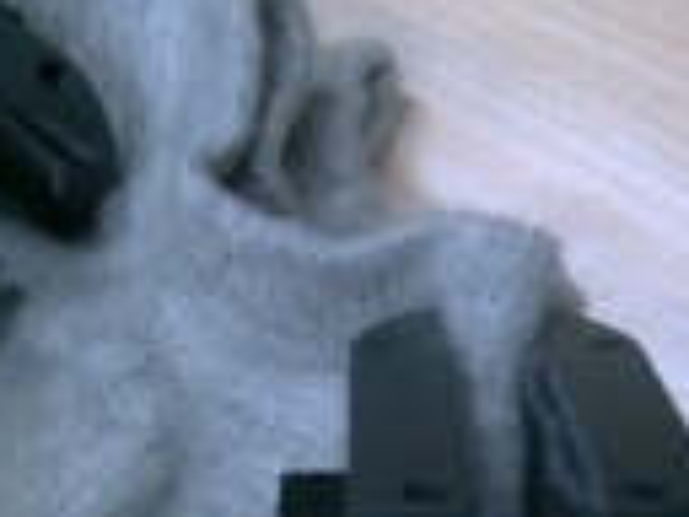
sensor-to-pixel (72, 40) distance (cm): 12.9
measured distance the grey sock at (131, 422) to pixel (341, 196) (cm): 3.1
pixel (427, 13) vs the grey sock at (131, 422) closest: grey sock at (131, 422)
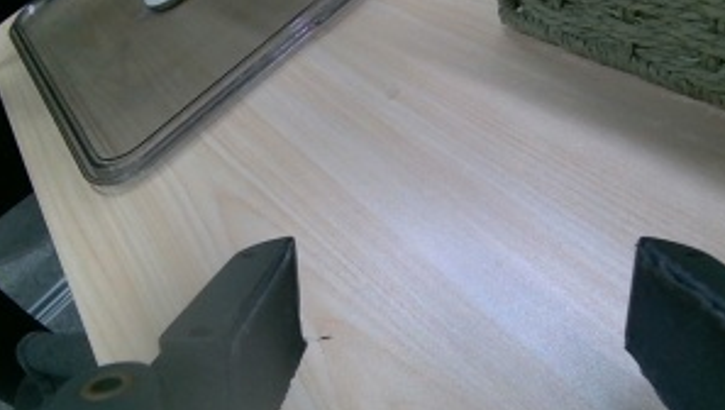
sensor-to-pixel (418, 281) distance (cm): 16.0
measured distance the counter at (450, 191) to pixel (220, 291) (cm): 10.7
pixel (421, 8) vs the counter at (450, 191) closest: counter at (450, 191)
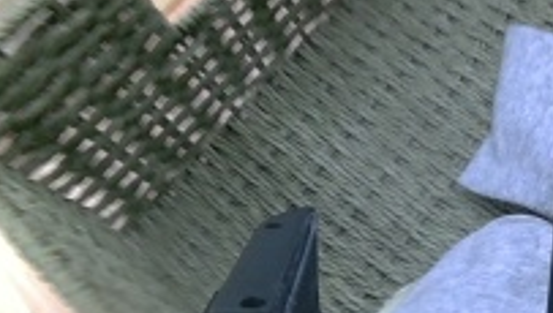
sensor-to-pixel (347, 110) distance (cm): 29.1
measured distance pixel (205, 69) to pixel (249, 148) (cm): 4.3
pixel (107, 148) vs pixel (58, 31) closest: pixel (58, 31)
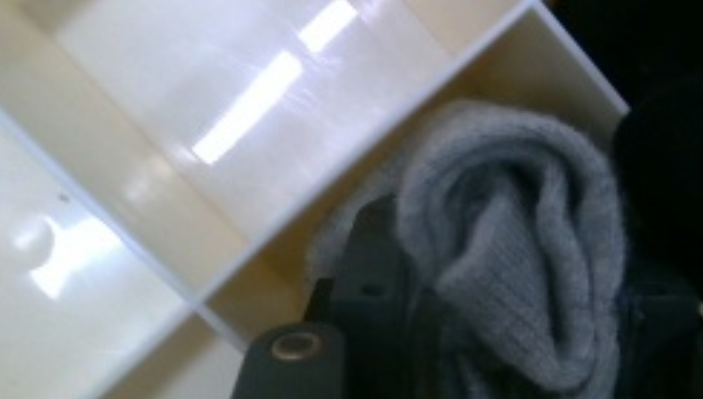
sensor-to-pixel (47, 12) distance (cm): 12.3
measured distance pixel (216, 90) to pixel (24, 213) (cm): 4.2
